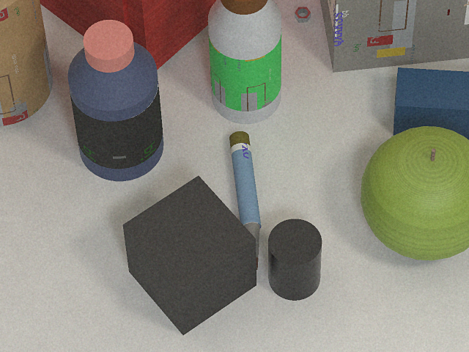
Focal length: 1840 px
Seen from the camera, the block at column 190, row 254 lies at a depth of 1094 mm.
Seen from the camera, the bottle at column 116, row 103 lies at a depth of 1121 mm.
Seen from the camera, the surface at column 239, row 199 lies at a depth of 1169 mm.
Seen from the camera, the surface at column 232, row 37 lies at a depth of 1139 mm.
